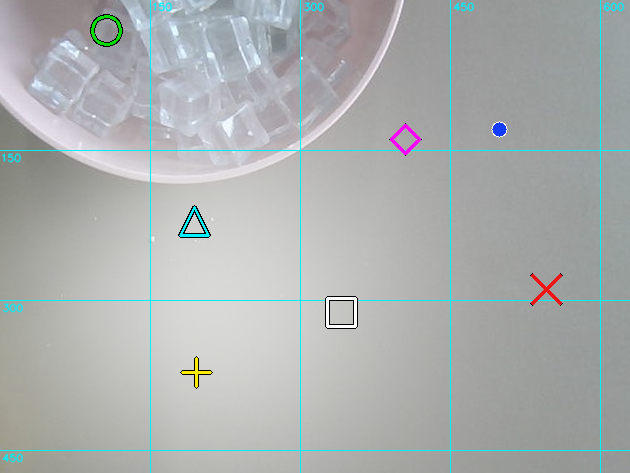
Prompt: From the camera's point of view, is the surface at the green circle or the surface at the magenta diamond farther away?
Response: The surface at the magenta diamond.

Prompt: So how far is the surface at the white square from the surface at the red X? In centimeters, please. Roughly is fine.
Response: Approx. 13 centimetres.

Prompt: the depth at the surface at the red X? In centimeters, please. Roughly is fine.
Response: Approx. 37 centimetres.

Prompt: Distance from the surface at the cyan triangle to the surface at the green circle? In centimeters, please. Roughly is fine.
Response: Approx. 12 centimetres.

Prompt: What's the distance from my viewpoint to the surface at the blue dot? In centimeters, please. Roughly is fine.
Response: Approx. 36 centimetres.

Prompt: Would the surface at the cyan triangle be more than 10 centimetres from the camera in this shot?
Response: Yes.

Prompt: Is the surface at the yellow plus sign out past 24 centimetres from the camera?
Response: Yes.

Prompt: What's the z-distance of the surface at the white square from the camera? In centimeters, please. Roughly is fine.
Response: Approx. 36 centimetres.

